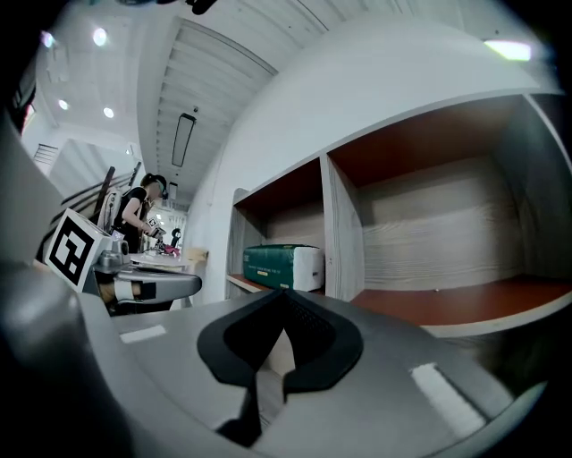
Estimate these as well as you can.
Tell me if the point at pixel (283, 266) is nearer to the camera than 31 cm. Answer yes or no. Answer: yes
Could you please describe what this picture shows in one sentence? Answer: A wide-angle view from a gripper shows a wooden shelf unit with a green and white package in one compartment, while a person stands in the background of a bright white room.
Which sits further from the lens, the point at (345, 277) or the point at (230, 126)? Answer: the point at (230, 126)
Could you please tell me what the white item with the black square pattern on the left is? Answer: A square visual marker
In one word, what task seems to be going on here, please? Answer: Shelving
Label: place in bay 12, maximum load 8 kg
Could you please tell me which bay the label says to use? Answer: Bay 12
